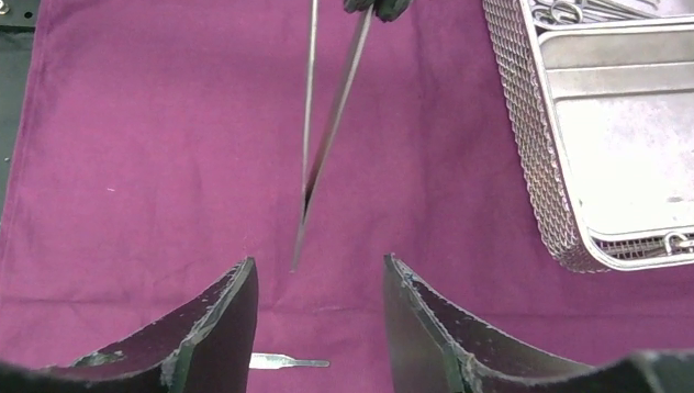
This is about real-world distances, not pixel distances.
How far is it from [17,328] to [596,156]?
1.444 ft

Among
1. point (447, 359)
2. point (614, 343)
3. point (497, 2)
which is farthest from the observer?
point (497, 2)

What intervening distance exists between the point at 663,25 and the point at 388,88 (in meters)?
0.214

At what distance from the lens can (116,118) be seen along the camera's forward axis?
35.2 centimetres

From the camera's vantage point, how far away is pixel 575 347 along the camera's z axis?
13.39 inches

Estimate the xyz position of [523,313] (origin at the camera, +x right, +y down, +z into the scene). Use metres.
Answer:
(0.126, 0.084, 0.343)

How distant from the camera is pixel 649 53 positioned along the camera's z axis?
1.315 ft

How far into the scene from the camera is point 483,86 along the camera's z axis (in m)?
0.394

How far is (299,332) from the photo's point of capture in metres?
0.322

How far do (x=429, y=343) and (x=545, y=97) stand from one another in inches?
11.03

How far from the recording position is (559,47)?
1.231 ft

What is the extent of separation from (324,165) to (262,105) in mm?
68

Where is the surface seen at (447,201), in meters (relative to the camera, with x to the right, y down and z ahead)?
(0.075, 0.004, 0.361)

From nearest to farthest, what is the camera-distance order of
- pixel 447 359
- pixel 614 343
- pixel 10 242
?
1. pixel 447 359
2. pixel 10 242
3. pixel 614 343

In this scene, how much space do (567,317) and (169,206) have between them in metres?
0.298

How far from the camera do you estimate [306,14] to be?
1.298ft

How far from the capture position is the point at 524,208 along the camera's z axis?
0.367 metres

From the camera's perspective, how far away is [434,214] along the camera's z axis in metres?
0.357

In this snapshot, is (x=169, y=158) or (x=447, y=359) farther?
(x=169, y=158)

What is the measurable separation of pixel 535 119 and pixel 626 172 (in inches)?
4.03

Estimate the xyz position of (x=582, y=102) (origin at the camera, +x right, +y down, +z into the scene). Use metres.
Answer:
(0.190, -0.076, 0.395)

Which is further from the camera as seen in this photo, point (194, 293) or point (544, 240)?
point (544, 240)

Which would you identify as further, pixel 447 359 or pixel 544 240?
pixel 544 240
